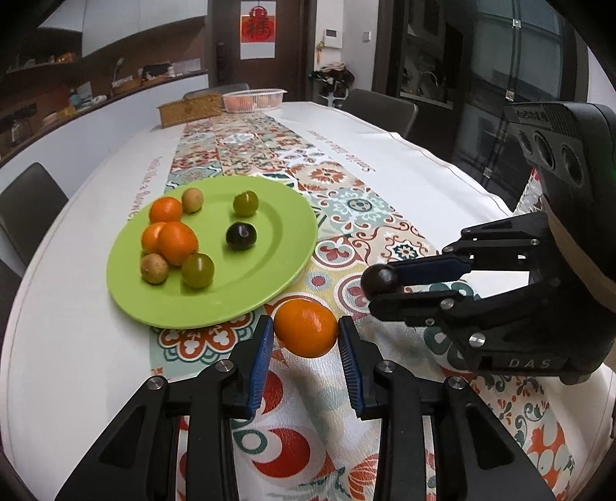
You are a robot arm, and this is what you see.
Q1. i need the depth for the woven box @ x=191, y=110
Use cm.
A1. 70.2 centimeters

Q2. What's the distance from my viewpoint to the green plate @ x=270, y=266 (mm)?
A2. 192 millimeters

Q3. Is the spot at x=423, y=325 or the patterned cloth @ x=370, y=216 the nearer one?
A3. The spot at x=423, y=325

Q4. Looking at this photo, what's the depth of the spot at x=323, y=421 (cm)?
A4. 12.2 centimeters

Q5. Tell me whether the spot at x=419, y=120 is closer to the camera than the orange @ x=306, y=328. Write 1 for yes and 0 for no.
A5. 0

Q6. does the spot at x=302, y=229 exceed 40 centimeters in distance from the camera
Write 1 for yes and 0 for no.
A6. 0

